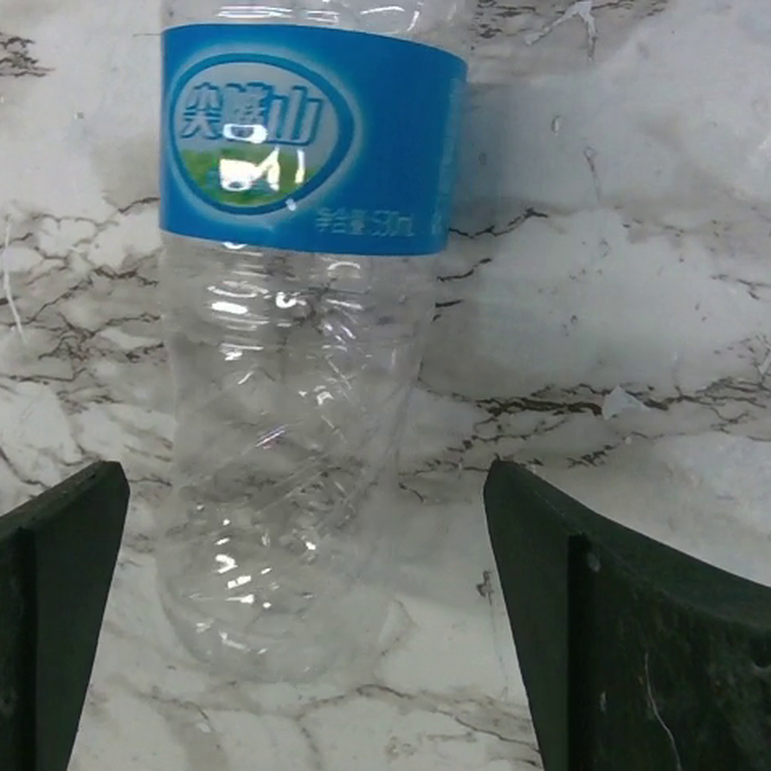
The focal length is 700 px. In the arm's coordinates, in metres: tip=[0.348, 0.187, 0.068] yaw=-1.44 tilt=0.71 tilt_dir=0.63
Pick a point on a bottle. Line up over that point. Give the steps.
Bottle: pixel (310, 84)
Spot straight below the gripper: (380, 408)
Error right in the picture ≈ 0.003 m
Error up in the picture ≈ 0.078 m
Picture right, in the arm's axes = (cos(yaw), sin(yaw)) = (cos(-1.44), sin(-1.44)) = (0.130, -0.991)
Picture up, in the arm's axes = (-sin(yaw), cos(yaw)) = (0.991, 0.130)
Move = error right · picture right + error up · picture up = 0.003 · (0.130, -0.991) + 0.078 · (0.991, 0.130) = (0.078, 0.007) m
Target = tip + move = (0.348, 0.187) + (0.078, 0.007) = (0.426, 0.194) m
Length of the move = √(0.078² + 0.007²) = 0.078 m
Lined up before moving (within 0.02 m)? 0.078 ≥ 0.02, so no
